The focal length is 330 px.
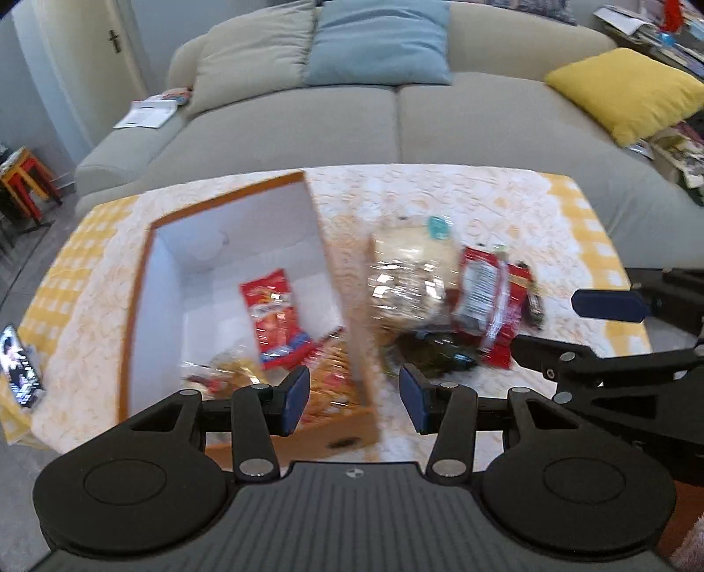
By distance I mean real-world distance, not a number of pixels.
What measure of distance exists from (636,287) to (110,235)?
0.811 metres

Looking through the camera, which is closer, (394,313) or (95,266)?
(394,313)

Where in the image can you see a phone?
(17,365)

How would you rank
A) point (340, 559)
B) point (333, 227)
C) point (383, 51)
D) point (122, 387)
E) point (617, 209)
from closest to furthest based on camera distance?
point (340, 559) < point (122, 387) < point (333, 227) < point (617, 209) < point (383, 51)

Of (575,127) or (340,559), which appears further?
(575,127)

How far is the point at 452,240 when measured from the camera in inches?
15.49

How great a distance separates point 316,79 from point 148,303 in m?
0.830

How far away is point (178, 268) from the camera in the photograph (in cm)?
41.5

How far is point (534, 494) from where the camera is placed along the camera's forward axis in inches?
1.86

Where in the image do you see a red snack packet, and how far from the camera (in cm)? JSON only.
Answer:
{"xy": [273, 317], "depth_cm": 37.1}

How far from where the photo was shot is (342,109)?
28.49 inches

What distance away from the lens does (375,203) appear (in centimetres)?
49.3

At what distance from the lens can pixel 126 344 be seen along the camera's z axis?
0.252m

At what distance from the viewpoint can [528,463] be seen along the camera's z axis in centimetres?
5.6

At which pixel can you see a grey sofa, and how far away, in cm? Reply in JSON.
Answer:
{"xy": [396, 115], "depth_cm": 70.8}

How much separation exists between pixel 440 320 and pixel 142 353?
0.299 m

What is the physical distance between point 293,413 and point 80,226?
2.917 ft

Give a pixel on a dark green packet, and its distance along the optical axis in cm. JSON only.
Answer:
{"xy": [431, 352], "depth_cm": 31.3}

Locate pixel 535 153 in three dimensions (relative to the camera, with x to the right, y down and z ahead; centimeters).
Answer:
(37.3, -29.0, 55.5)

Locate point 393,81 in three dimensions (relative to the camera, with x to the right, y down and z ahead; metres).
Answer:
(0.112, -0.605, 0.785)

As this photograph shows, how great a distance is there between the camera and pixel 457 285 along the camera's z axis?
0.345 m
